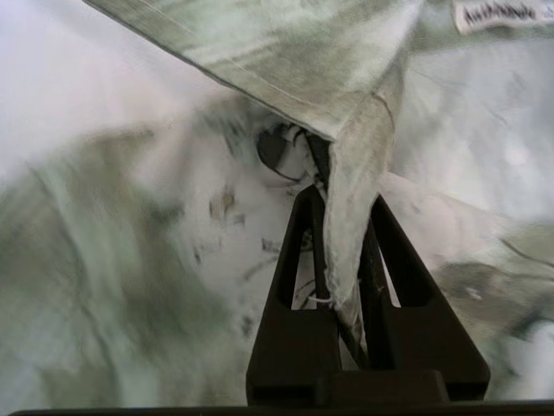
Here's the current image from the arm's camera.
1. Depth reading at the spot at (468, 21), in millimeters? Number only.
168
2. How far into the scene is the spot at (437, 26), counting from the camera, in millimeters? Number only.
169
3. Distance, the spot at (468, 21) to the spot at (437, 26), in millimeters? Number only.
15
